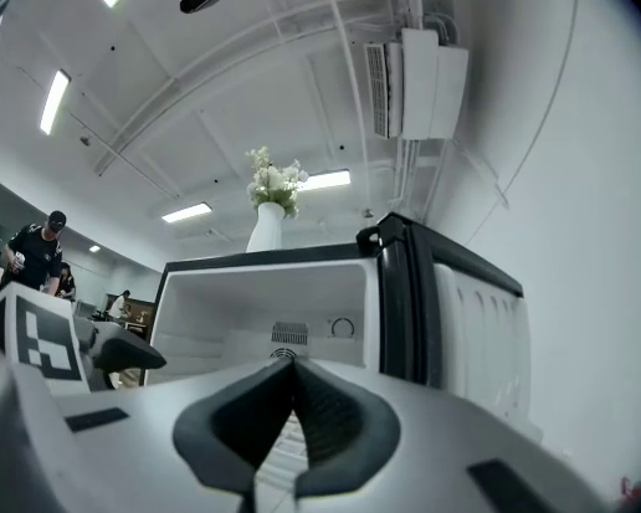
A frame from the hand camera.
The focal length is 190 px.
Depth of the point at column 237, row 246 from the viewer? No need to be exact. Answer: 3.9 metres.
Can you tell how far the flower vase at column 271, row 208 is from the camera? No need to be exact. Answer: 0.5 metres.
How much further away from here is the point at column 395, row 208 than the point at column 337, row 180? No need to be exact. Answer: 0.8 metres.
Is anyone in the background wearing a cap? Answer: Yes, a person on the left
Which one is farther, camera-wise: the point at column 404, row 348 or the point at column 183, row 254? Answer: The point at column 183, row 254.
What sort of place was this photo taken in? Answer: A large white indoor workspace
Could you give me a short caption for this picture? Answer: A gripper points toward an open, empty white compartment with a vase of flowers on top.
